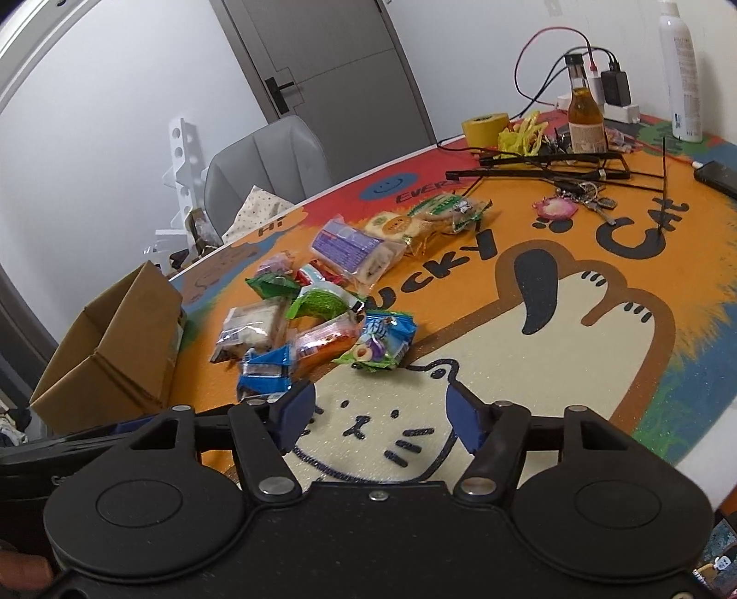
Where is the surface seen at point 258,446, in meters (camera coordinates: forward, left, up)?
(0.070, 0.027, -0.032)

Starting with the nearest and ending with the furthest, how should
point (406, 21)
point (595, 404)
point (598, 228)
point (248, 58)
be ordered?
point (595, 404), point (598, 228), point (406, 21), point (248, 58)

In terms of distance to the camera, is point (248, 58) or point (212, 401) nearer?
point (212, 401)

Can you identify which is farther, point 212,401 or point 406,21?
point 406,21

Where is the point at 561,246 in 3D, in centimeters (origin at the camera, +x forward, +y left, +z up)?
(26.4, -15.8, 4.9)

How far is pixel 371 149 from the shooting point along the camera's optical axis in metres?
1.95

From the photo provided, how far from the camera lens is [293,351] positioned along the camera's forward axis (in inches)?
10.10

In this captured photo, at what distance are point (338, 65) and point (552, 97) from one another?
4.508ft

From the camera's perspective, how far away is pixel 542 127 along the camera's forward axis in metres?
0.39

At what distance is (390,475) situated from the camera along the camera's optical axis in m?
0.17

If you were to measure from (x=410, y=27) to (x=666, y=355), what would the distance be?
6.141 feet

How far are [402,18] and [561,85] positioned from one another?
46.75 inches

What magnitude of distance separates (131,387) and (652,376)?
1.303ft

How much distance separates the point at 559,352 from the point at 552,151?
0.34 meters

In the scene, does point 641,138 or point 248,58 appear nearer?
point 641,138

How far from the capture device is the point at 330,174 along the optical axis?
1023 mm

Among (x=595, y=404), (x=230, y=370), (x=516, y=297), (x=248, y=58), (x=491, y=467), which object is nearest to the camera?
(x=491, y=467)

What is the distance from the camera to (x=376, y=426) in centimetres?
20.3

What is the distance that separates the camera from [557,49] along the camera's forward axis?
62.2 cm

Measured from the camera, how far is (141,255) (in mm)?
1913

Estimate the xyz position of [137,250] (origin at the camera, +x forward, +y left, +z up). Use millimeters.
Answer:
(1888, 1611, 358)

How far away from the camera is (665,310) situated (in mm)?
174

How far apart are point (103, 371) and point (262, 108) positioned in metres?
1.90
